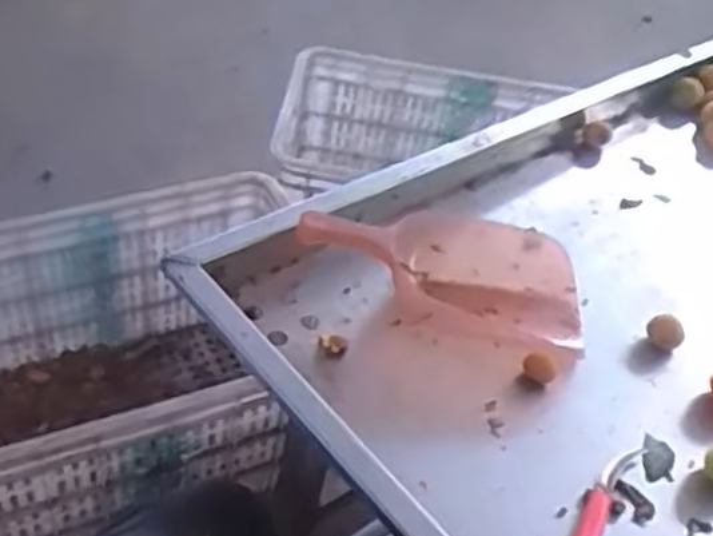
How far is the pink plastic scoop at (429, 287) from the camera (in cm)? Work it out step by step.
Edge pixels: (294, 236), (577, 291)
Actual size ≈ 29.7 cm
Size in the image = sqrt((577 - 294)^2 + (291 - 236)^2) = 288 px
Focal length ≈ 850 px
Depth = focal length * actual size / size in the image = 850 * 29.7 / 288 = 87.7 cm
